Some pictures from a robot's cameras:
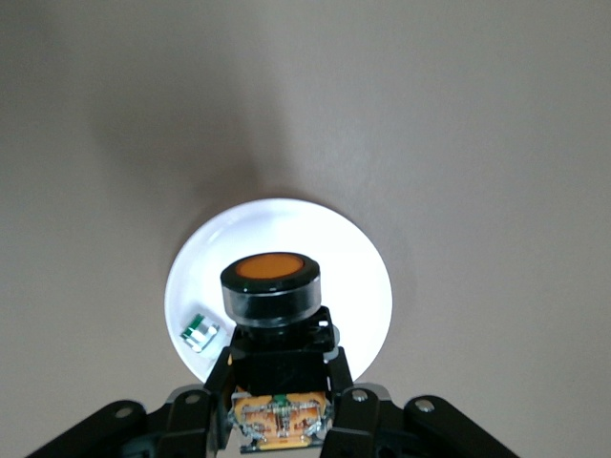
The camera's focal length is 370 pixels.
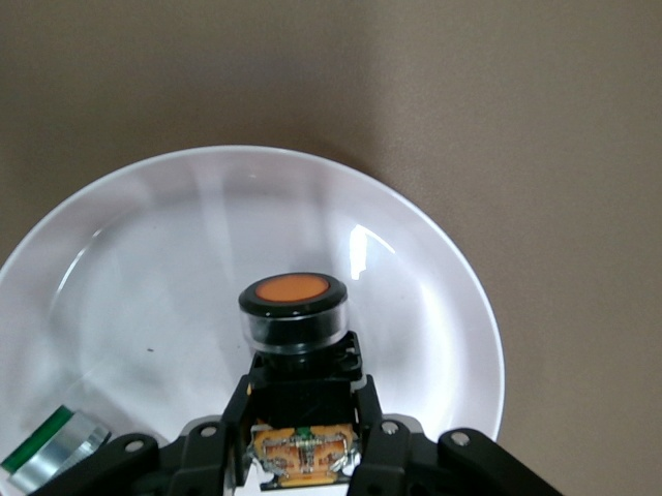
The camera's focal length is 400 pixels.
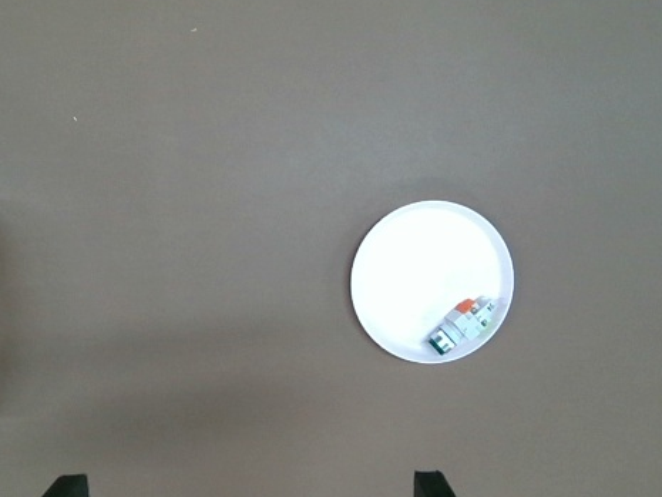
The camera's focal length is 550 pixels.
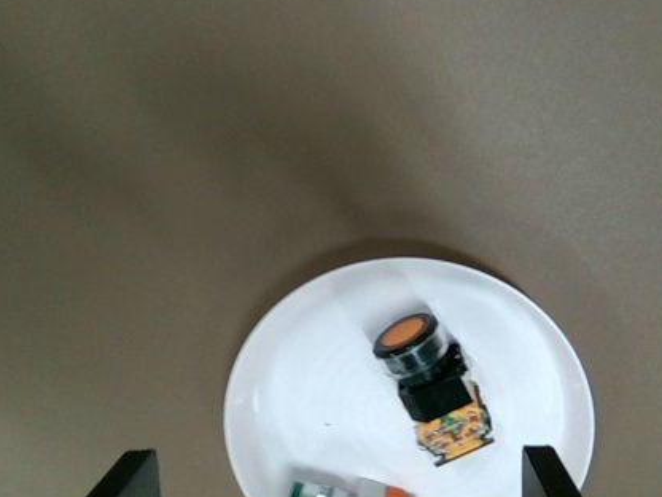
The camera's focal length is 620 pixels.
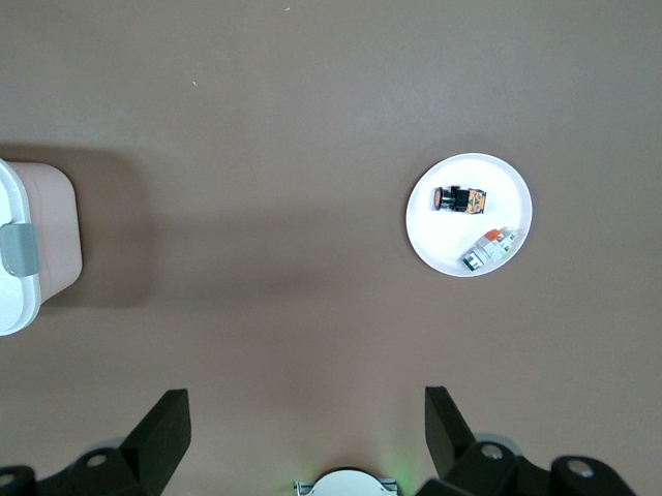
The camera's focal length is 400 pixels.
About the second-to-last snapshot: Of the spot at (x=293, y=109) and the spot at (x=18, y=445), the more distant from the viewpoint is the spot at (x=18, y=445).
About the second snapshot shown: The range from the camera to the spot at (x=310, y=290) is 124 mm.
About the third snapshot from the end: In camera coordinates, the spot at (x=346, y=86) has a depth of 634 mm.
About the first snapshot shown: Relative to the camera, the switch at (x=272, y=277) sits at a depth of 130 mm.
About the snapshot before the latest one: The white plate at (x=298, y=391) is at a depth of 326 mm.
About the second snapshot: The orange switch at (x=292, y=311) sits 114 mm from the camera.
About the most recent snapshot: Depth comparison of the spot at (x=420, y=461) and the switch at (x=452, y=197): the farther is the spot at (x=420, y=461).
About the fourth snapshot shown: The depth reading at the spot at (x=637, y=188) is 280 mm.
